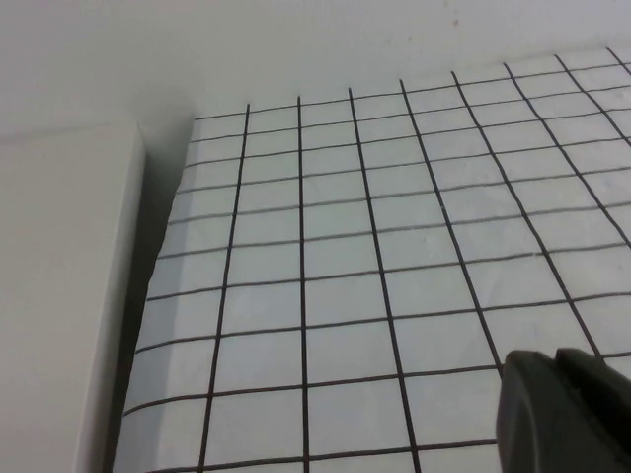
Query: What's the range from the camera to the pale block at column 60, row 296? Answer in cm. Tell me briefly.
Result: Roughly 38.6 cm from the viewpoint.
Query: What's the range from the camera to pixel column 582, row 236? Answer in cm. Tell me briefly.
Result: Roughly 37.0 cm from the viewpoint.
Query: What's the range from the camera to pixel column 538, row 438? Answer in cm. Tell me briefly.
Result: Roughly 8.1 cm from the viewpoint.
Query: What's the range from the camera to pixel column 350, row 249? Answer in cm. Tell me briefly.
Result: Roughly 38.9 cm from the viewpoint.
